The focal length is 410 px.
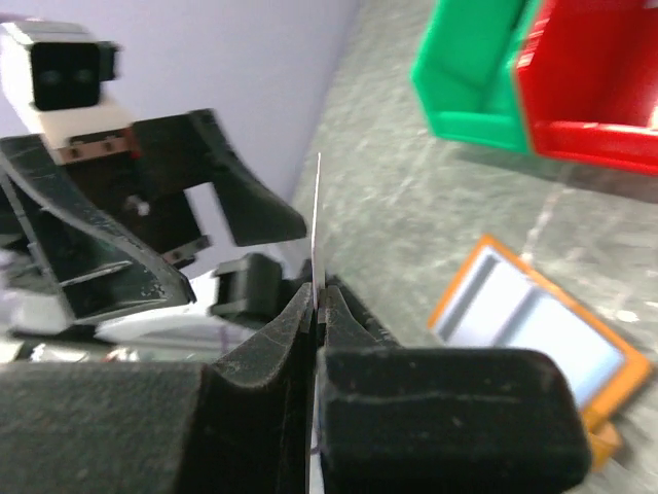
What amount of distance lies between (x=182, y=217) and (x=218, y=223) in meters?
0.49

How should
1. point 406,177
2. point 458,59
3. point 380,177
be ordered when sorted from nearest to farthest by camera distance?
point 458,59 < point 406,177 < point 380,177

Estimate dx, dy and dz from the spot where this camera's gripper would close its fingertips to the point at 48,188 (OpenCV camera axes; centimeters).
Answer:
(-13.7, -4.4, 4.5)

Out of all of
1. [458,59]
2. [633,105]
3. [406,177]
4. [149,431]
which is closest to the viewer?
[149,431]

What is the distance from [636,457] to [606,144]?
17.8cm

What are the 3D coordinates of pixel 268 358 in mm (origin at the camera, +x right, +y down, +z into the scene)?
(-13, 23, 80)

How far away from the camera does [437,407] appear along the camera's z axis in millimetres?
31

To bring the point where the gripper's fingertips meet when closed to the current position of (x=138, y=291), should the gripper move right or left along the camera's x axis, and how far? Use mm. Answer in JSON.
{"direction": "left", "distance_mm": 96}

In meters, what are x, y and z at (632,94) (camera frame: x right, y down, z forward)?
(0.196, -0.099, 0.264)

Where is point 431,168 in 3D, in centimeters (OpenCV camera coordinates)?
(10.1, -8.1, 43.2)

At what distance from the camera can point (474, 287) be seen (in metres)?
0.33

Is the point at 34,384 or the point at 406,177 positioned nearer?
the point at 34,384

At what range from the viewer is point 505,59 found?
37.0 centimetres

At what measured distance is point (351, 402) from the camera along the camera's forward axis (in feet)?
0.10

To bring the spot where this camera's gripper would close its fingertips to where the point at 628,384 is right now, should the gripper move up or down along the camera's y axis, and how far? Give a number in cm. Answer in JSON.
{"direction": "down", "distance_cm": 6.3}

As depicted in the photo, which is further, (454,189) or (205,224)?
(205,224)

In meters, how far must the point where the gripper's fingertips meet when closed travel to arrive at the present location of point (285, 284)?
0.36

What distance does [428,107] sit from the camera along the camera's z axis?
371mm

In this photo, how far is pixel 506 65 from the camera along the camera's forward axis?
366 mm

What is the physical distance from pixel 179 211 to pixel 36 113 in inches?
3.78

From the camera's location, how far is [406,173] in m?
0.47

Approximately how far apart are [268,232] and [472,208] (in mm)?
199

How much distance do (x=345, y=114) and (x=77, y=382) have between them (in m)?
0.64

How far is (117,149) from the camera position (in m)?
0.25

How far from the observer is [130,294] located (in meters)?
0.21

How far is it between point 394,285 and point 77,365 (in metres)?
0.42

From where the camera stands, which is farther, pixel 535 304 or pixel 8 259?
pixel 8 259
